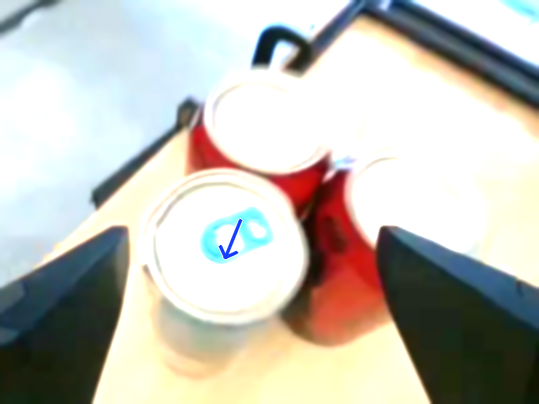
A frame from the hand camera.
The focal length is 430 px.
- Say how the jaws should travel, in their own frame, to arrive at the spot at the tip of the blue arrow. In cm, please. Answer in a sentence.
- To touch the spot at the tip of the blue arrow, the robot must shift its gripper 0 centimetres left, 2 centimetres down and 2 centimetres forward.
